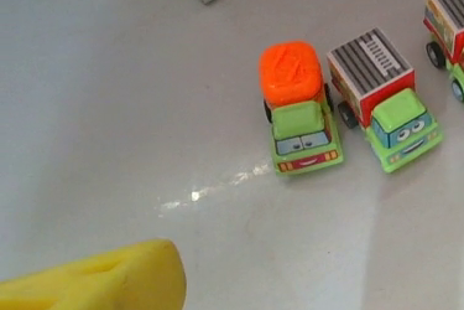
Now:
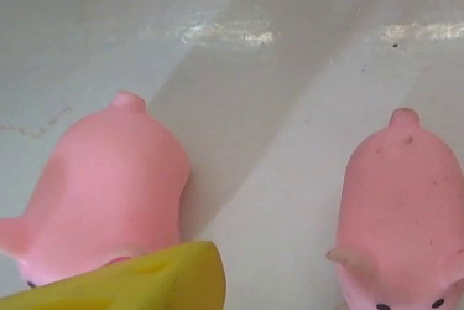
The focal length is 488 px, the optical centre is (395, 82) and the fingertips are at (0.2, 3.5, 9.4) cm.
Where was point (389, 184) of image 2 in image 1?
out of view
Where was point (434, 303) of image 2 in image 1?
out of view
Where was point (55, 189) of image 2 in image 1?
out of view
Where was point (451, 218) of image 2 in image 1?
out of view
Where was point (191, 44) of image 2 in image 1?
[364, 261]
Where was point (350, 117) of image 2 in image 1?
out of view
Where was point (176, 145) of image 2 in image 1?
out of view
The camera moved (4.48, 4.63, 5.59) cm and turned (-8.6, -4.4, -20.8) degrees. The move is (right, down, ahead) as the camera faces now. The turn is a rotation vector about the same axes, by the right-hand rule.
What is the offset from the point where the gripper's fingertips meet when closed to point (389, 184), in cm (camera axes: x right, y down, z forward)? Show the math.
Match in image 1: out of view, so can't triangulate
Depth by eye ≈ 10.4 cm
Right of the camera = (x - centre x) * depth / focal length = (389 - 395) * 10.4 / 488 = -0.1 cm
Down from the camera = (y - centre y) * depth / focal length = (184 - 82) * 10.4 / 488 = 2.2 cm
From the fingertips = (right, down, depth) - fingertips = (-0.1, 2.2, 10.4) - (0.2, 3.5, 9.4) = (-0.3, -1.3, 1.0) cm
If I closed now, would that point be between the fingertips? no
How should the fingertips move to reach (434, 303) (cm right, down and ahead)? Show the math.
Match in image 1: out of view, so can't triangulate
Depth by eye ≈ 10.0 cm
Right of the camera = (x - centre x) * depth / focal length = (434 - 395) * 10.0 / 488 = 0.8 cm
Down from the camera = (y - centre y) * depth / focal length = (303 - 82) * 10.0 / 488 = 4.5 cm
From the fingertips = (right, down, depth) - fingertips = (0.8, 4.5, 10.0) - (0.2, 3.5, 9.4) = (0.6, 1.0, 0.6) cm
If I closed now, would that point be between the fingertips? maybe
